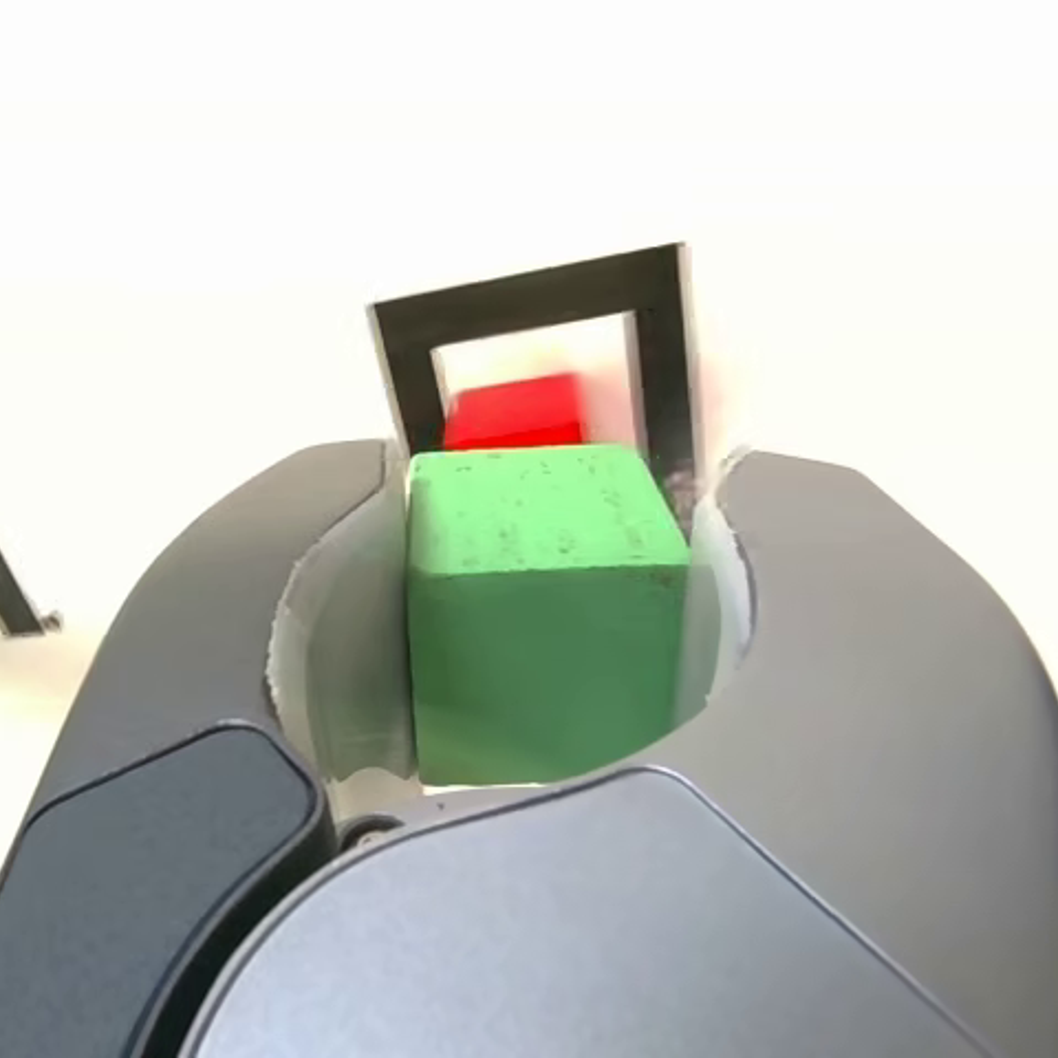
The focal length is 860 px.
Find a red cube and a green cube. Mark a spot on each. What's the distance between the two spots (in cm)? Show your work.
Red cube: at (514, 411), depth: about 26.3 cm
Green cube: at (545, 605), depth: about 11.2 cm
Gap across the image: about 4.9 cm
Depth gap = 26.3 - 11.2 = 15.1 cm
Total distance = sqrt(gap across the image^2 + depth gap^2) = sqrt(4.9^2 + 15.1^2) = 15.9 cm
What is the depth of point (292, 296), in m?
0.277
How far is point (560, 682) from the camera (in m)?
0.115
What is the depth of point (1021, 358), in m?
0.259
